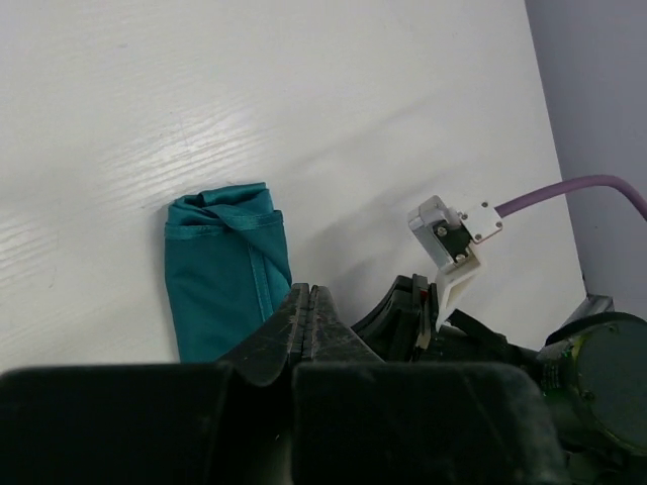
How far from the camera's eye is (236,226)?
0.26 metres

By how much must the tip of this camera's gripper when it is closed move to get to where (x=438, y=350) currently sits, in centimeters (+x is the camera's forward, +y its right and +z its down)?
(9.5, 7.5, 4.7)

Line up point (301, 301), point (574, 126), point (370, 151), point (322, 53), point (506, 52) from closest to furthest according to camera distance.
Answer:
point (301, 301) < point (322, 53) < point (370, 151) < point (506, 52) < point (574, 126)

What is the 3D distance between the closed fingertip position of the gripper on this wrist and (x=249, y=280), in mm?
130

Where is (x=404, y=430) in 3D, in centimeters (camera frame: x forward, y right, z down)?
(3.0, 0.6, 1.4)

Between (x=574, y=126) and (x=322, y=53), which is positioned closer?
(x=322, y=53)

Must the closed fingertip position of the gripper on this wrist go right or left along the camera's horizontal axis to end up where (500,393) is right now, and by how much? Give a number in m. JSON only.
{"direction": "right", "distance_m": 0.020}

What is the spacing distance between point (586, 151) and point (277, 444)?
23.61 inches

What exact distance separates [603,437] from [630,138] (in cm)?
45.0

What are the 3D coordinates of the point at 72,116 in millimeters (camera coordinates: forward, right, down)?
(227, -148, -76)

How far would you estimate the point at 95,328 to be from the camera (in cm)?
23.9

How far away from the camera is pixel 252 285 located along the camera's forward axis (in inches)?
10.70

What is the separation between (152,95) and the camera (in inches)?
9.84

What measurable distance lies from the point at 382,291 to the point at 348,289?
39mm

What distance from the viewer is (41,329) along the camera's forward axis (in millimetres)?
224

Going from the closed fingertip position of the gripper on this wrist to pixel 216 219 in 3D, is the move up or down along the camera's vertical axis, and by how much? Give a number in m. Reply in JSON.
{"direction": "up", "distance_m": 0.034}

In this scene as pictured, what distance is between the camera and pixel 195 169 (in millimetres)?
267

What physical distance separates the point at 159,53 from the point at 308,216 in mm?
152

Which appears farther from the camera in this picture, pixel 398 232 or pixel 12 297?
pixel 398 232

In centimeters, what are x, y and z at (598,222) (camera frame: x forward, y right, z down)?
(54.8, 38.2, -3.6)

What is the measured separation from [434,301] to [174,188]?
0.601ft

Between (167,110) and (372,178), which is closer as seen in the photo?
(167,110)

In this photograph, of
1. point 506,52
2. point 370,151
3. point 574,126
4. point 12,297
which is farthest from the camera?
point 574,126

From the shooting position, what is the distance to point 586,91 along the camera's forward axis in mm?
487

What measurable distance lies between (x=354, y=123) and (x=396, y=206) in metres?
0.09

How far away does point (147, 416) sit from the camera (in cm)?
3.1

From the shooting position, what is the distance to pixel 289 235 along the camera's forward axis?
30.8 centimetres
